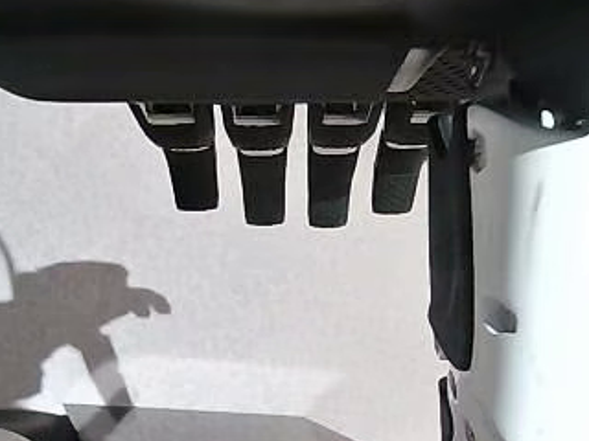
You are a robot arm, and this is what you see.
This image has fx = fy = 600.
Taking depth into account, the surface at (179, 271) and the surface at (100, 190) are 0.12 m apart.
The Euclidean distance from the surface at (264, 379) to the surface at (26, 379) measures 0.25 m.
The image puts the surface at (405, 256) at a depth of 0.81 m.
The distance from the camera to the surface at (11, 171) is 0.60 m.
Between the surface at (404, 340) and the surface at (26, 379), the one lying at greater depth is the surface at (404, 340).
